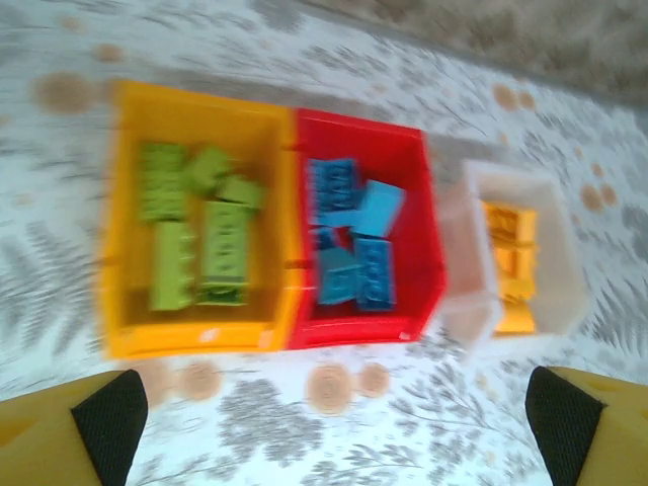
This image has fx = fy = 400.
check: width of the blue brick at pixel (x=381, y=205) < 20 mm?
Answer: no
Between the white bin at pixel (x=471, y=308) and the blue brick at pixel (x=381, y=205), how far is it?
Answer: 119 mm
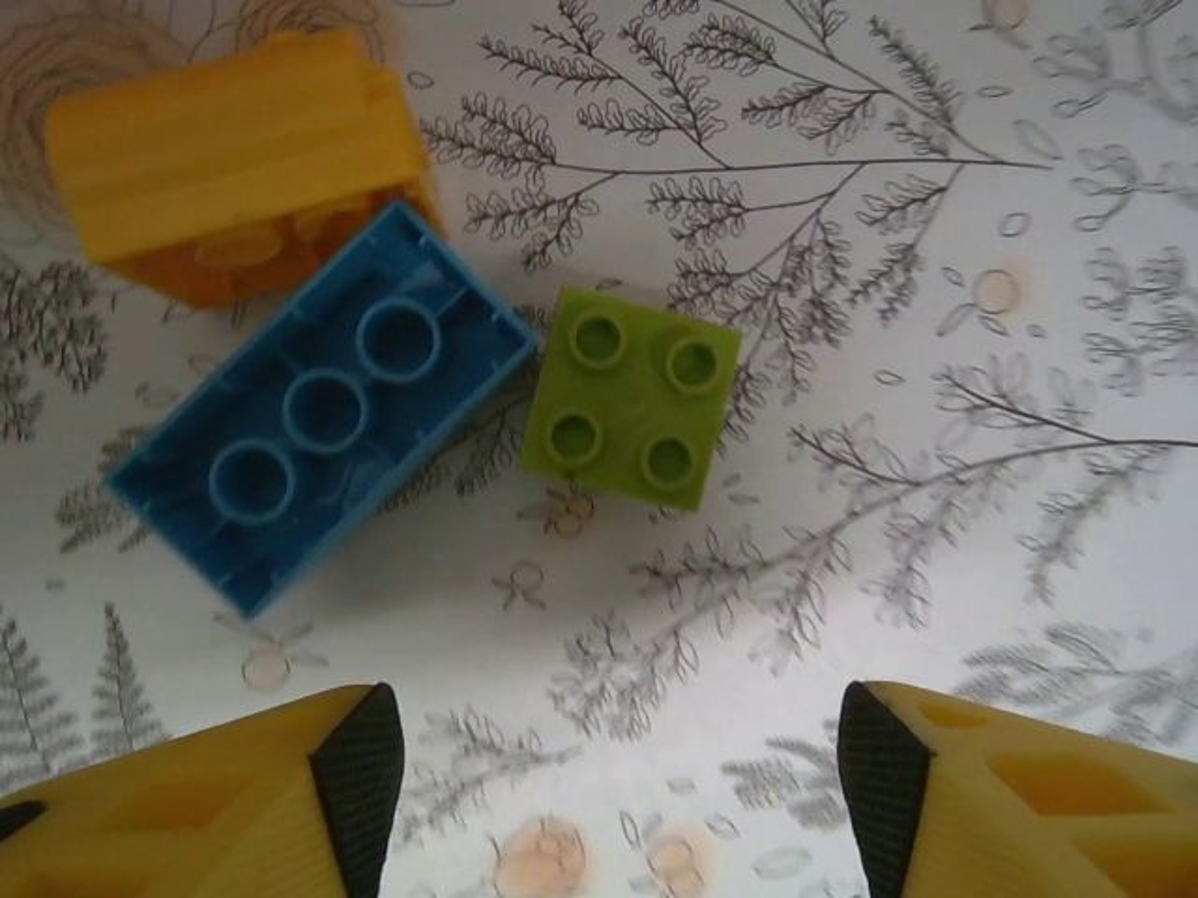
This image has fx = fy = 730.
Between the lime green lego at pixel (x=626, y=420) and the blue lego at pixel (x=384, y=354), how far is it?
Answer: 40 mm
